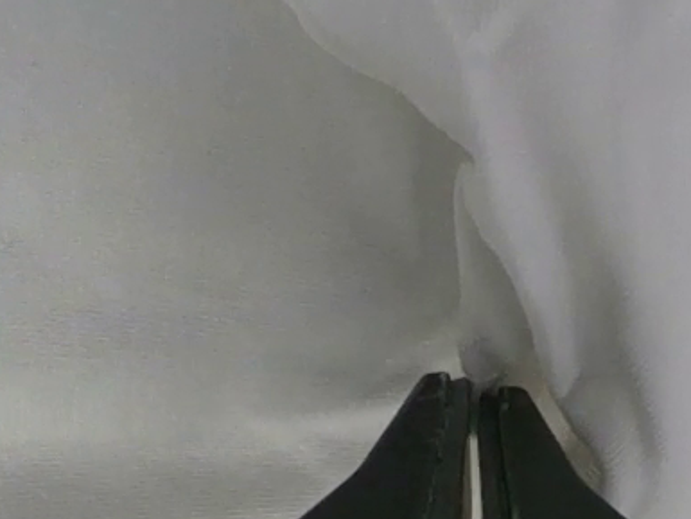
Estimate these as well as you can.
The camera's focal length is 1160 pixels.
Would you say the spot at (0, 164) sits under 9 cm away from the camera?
no
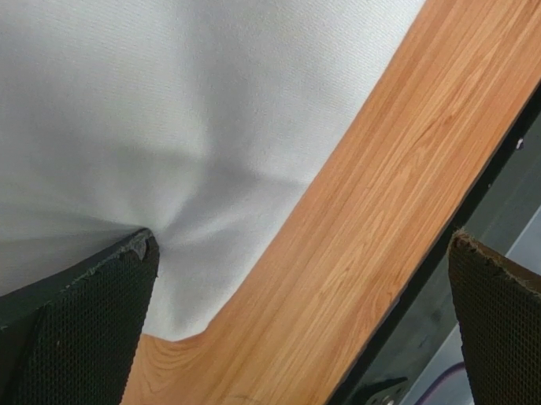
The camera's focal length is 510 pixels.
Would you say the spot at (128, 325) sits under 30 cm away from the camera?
yes
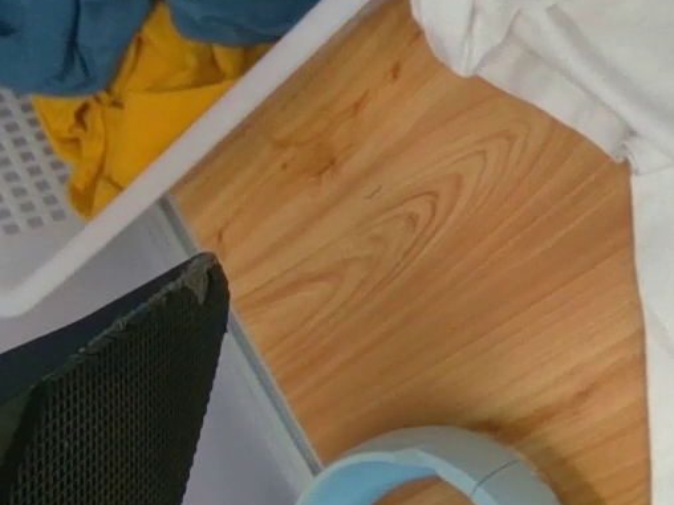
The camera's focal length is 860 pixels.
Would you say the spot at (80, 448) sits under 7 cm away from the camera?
no
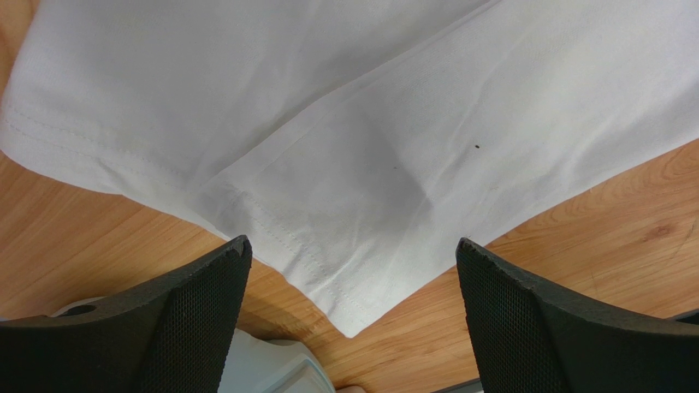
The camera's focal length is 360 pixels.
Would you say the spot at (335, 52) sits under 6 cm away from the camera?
no
